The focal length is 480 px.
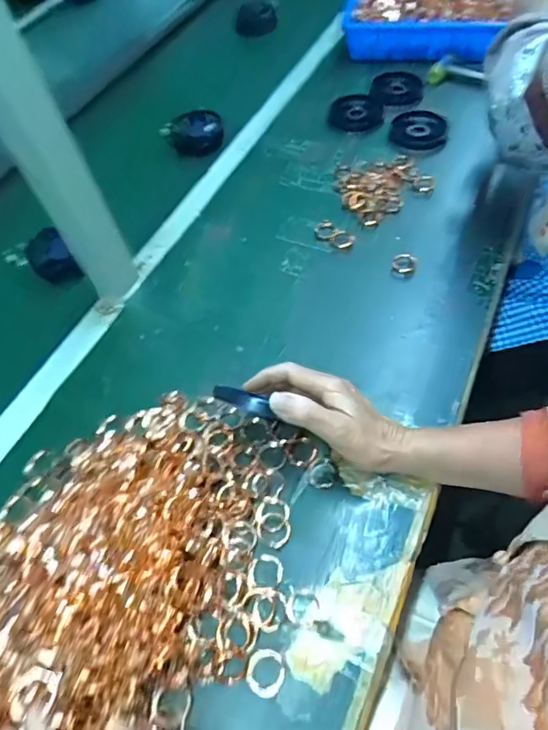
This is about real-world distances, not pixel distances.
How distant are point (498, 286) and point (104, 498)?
471 millimetres

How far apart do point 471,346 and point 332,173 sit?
331mm

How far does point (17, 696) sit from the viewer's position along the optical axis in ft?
1.09

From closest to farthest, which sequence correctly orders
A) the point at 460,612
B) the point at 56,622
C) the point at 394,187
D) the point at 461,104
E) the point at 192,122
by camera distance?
the point at 56,622, the point at 460,612, the point at 394,187, the point at 461,104, the point at 192,122

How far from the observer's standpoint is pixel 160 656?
36.4 centimetres

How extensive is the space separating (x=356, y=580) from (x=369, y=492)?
0.07 m

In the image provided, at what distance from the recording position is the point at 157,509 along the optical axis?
0.41 metres

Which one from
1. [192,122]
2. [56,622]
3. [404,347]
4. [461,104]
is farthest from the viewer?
[192,122]

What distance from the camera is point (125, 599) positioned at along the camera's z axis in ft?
1.21

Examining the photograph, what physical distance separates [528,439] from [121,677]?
1.170ft

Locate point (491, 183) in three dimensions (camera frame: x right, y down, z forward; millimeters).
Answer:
(314, -263, 688)

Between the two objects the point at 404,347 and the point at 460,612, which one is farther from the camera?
the point at 404,347

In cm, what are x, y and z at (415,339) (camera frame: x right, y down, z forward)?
(15.4, -2.8, 52.4)

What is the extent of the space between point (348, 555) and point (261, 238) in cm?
40.1

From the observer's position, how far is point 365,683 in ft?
1.18

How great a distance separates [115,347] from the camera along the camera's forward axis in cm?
54.9

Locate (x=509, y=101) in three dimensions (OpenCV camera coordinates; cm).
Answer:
(22.2, -24.8, 44.7)

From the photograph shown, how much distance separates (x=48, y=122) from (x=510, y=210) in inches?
24.02

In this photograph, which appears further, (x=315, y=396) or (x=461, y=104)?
(x=461, y=104)

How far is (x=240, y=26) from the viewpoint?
106.3 cm

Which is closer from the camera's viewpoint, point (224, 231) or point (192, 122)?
point (224, 231)

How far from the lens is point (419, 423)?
0.46 meters

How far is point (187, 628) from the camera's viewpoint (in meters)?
0.38
